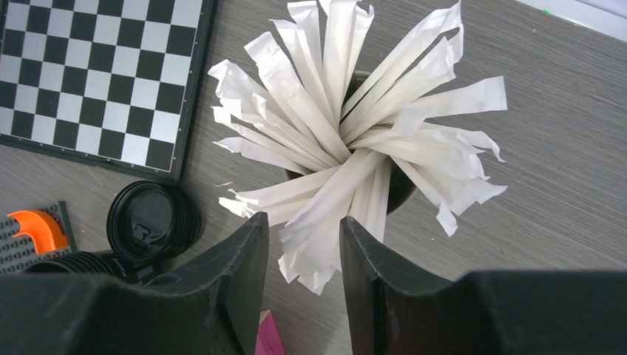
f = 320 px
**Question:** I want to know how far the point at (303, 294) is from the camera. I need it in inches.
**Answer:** ~15.2 inches

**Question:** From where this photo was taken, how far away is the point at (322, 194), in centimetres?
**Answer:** ~17.6 centimetres

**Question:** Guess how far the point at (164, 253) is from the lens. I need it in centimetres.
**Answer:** ~35.8 centimetres

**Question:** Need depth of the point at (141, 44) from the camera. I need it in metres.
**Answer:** ~0.397 metres

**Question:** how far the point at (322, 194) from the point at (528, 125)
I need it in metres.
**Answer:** ~0.286 metres

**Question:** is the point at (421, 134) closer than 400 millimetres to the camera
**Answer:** Yes

